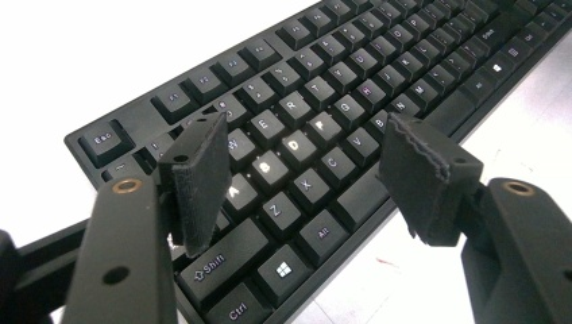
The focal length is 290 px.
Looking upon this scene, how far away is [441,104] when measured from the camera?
0.561 feet

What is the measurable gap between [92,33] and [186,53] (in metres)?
0.061

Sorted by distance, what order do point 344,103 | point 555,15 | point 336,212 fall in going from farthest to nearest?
point 555,15, point 344,103, point 336,212

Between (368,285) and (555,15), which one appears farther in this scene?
(555,15)

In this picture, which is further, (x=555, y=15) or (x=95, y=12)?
(x=555, y=15)

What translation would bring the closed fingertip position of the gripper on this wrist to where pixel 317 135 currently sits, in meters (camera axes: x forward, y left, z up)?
(0.043, -0.011, 0.009)

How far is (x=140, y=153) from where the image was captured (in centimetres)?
13.8

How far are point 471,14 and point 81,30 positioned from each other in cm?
26.6

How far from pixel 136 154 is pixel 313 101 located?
3.65 inches

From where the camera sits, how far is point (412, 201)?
0.291 ft

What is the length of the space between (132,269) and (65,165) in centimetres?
12.7

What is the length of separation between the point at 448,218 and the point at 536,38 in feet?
0.707

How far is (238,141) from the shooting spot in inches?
5.60

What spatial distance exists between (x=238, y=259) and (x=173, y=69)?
4.93 inches

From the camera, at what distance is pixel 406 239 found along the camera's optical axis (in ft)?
0.503

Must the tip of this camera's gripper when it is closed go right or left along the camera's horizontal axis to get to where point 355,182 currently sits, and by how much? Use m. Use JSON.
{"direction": "right", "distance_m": 0.029}

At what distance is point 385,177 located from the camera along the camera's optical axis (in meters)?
0.105

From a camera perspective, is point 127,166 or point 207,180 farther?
point 127,166

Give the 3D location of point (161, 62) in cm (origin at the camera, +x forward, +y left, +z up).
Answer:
(18.2, 7.8, 6.2)

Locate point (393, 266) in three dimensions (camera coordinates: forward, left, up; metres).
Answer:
(0.146, -0.054, -0.052)

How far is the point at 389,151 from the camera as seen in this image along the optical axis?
0.333 feet

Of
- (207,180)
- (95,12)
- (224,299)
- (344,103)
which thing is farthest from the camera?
(95,12)

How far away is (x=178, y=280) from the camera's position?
0.382 feet

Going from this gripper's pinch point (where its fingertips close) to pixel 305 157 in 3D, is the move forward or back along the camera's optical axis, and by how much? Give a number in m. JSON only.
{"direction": "forward", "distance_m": 0.036}

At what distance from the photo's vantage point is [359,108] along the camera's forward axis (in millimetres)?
160

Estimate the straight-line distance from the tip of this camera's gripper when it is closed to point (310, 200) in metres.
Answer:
0.036

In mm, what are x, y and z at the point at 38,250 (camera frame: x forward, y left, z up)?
(65, 55, -20)
